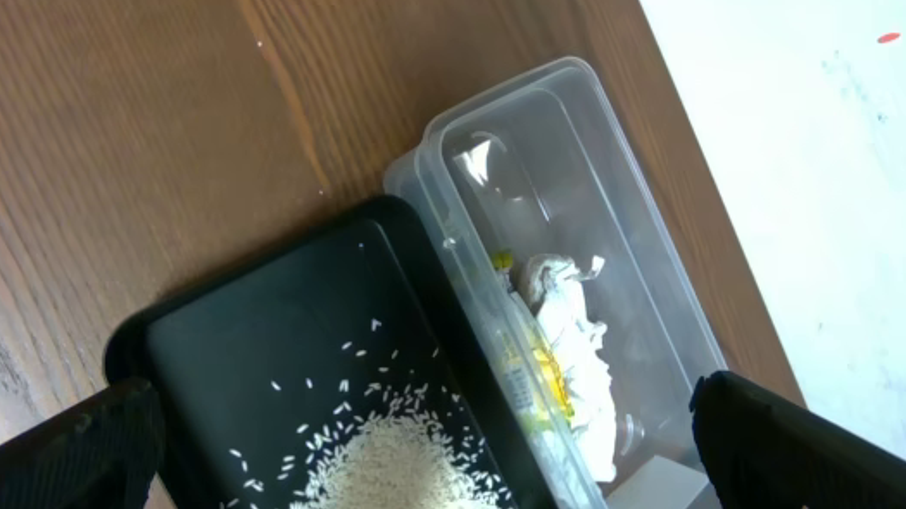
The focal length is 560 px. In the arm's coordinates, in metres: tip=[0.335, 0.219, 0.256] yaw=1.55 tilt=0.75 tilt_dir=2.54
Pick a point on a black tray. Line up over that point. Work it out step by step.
Black tray: pixel (256, 332)
Spot straight below the gripper: (216, 323)
Error right in the image ≈ 0.023 m
Error up in the image ≈ -0.006 m
Image right, in the arm's axes = (cos(yaw), sin(yaw)) = (cos(1.55), sin(1.55)) = (0.021, 1.000)
Image up, in the arm's axes = (-sin(yaw), cos(yaw)) = (-1.000, 0.021)
Move = error right × image right + error up × image up = 0.023 × (0.021, 1.000) + (-0.006) × (-1.000, 0.021) = (0.006, 0.023) m
Goal = tip + move = (0.335, 0.219) + (0.006, 0.023) = (0.341, 0.242) m
Distance to move = √(0.006² + 0.023²) = 0.024 m
Lined up to begin with (within 0.02 m)? 0.024 ≥ 0.02, so no
